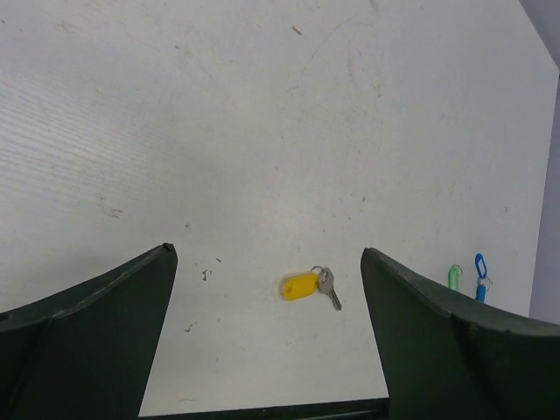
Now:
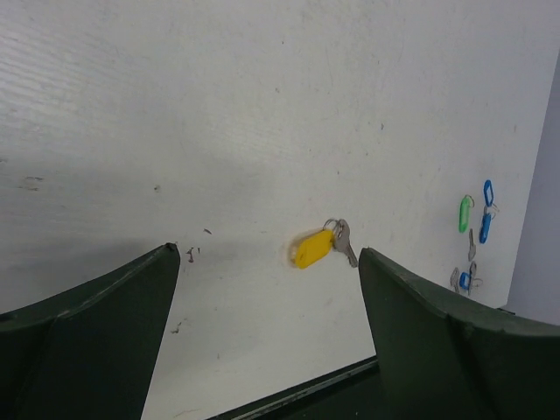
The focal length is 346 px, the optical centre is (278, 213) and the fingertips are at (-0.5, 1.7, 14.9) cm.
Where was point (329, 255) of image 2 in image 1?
[315, 295]
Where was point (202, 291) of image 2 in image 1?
[210, 304]
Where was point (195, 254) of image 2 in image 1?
[208, 275]
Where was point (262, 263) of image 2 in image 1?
[257, 291]
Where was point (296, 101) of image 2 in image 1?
[290, 176]
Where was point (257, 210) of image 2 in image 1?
[256, 250]
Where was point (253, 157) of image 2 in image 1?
[255, 212]
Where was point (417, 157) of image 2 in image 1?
[399, 225]
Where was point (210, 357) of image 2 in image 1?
[211, 358]
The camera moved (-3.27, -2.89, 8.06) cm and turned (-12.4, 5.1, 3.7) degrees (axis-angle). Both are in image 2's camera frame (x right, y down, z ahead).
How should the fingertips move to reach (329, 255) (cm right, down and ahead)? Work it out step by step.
In image 1: (315, 295)
Lens distortion: small
Corrected for the turn = (315, 295) rotated by (12.4, -5.1, -3.7) degrees = (286, 217)
Parallax in x = 286 − 329 = -43 px
Pixels from centre = 286 − 278 = 8 px
Depth = (focal length × move right − pixels from centre × move ahead) / parallax = (346 × (-3.27) − 8 × 8.06) / (-43) = (-1131.42 − 64.48) / (-43) = -1195.9 / (-43) = 27.8 cm
Right of the camera = (x − centre x) × depth / focal length = (329 − 278) × 27.8 / 346 = 4.1 cm
Down from the camera = (y − centre y) × depth / focal length = (255 − 213) × 27.8 / 346 = 3.4 cm
Offset = (right, down, depth) − fingertips = (4.1, 3.4, 27.8) − (-0.5, 1.7, 14.9) = (4.6, 1.7, 12.9) cm
Between the fingers? no
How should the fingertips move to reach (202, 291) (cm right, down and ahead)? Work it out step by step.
In image 1: (210, 304)
Lens distortion: small
Corrected for the turn = (210, 304) rotated by (12.4, -5.1, -3.7) degrees = (184, 233)
Parallax in y = 233 − 291 = -58 px
Pixels from centre = 233 − 213 = 20 px
Depth = (focal length × move down − pixels from centre × move ahead) / parallax = (346 × (-2.89) − 20 × 8.06) / (-58) = (-999.94 − 161.2) / (-58) = -1161.14 / (-58) = 20.0 cm
Right of the camera = (x − centre x) × depth / focal length = (202 − 278) × 20.0 / 346 = -4.4 cm
Down from the camera = (y − centre y) × depth / focal length = (291 − 213) × 20.0 / 346 = 4.5 cm
Offset = (right, down, depth) − fingertips = (-4.4, 4.5, 20.0) − (-0.5, 1.7, 14.9) = (-3.9, 2.8, 5.1) cm
Between the fingers? no
